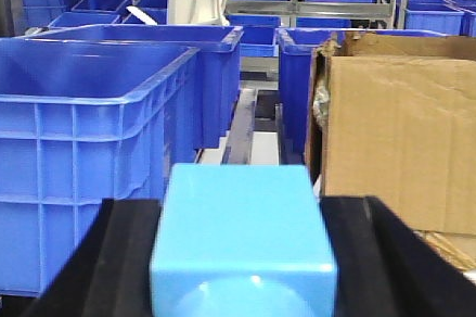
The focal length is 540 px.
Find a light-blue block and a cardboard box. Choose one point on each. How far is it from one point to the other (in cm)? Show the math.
Light-blue block: at (243, 251), depth: about 9.1 cm
Cardboard box: at (454, 142), depth: about 48.1 cm
Offset across the image: about 19.3 cm
Depth offset = 48.1 - 9.1 = 39.0 cm
Distance = sqrt(offset across the image^2 + depth offset^2) = sqrt(19.3^2 + 39.0^2) = 43.5 cm
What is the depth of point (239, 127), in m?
0.92
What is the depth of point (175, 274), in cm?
8.7
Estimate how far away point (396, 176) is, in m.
0.49
